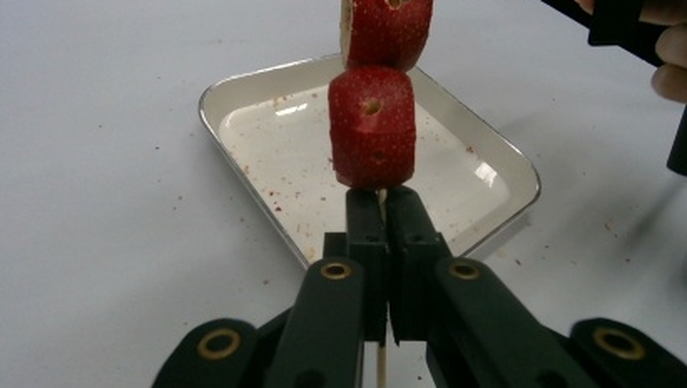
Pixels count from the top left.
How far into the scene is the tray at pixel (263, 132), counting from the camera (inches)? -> 7.9 in
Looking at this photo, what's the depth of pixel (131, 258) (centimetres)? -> 14.5 cm
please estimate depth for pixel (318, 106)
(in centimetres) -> 22.6 cm
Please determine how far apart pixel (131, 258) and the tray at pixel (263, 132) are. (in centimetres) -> 9.2 cm
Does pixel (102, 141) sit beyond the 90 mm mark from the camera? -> yep
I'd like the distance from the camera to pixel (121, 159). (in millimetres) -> 174 mm
